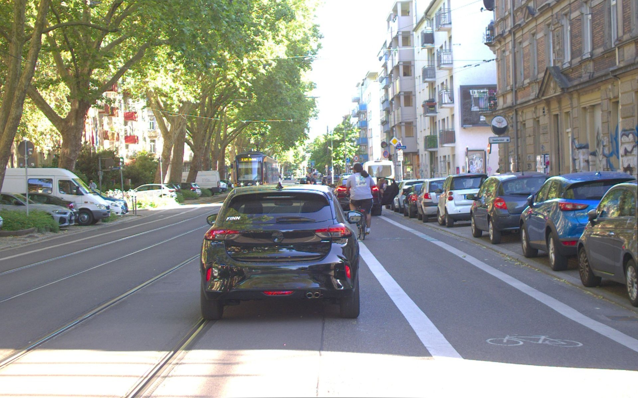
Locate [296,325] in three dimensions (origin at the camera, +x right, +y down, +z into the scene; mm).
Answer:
(-215, 1345, 11785)

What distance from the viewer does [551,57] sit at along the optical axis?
1928 inches

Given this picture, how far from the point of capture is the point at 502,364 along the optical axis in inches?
379

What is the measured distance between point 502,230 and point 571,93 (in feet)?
68.3

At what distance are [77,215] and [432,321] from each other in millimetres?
32872

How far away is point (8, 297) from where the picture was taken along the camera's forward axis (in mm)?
15887

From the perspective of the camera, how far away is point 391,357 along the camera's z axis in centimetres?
993

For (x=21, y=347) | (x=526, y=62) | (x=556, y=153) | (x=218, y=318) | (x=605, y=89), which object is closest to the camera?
(x=21, y=347)

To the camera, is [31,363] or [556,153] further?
[556,153]

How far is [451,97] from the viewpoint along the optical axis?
78082 mm

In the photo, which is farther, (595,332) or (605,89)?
(605,89)

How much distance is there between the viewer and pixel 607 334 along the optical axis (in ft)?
38.0

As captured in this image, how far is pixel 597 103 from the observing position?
137 feet

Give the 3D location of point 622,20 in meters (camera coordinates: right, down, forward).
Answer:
(10.24, -5.81, 38.12)

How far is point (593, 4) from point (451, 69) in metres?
38.2

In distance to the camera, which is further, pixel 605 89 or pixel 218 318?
pixel 605 89

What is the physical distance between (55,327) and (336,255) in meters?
3.21

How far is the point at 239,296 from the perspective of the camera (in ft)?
37.5

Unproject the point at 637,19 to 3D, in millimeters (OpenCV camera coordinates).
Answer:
(9931, -5408, 35279)

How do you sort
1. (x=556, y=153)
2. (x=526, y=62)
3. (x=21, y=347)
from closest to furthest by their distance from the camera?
(x=21, y=347)
(x=556, y=153)
(x=526, y=62)

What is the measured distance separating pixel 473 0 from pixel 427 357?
6810 cm

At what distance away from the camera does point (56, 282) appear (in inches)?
720

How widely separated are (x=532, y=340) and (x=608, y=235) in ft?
14.7
